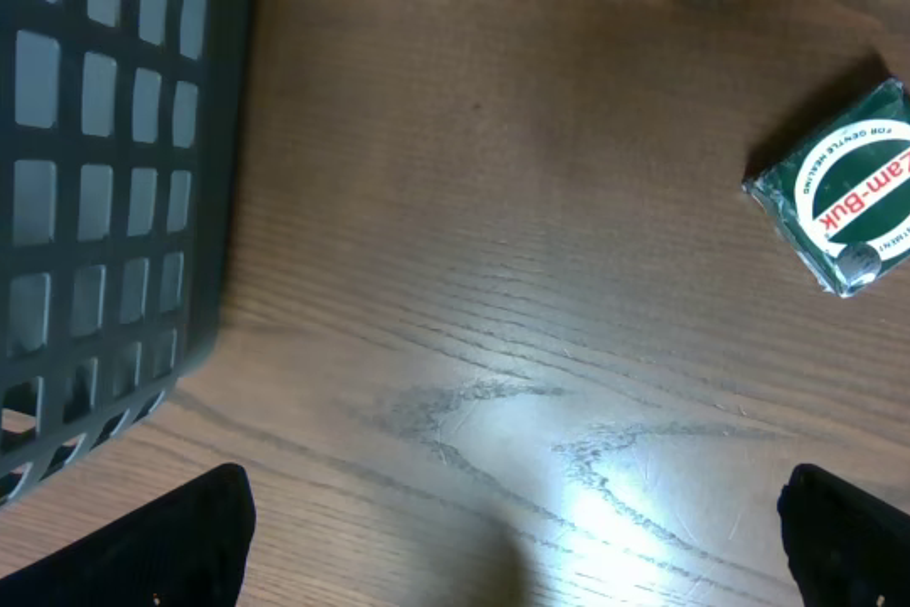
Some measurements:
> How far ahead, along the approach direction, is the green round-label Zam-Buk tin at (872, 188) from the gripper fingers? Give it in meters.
0.143 m
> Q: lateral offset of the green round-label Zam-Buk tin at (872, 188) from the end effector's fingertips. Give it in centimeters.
right: 14.3 cm
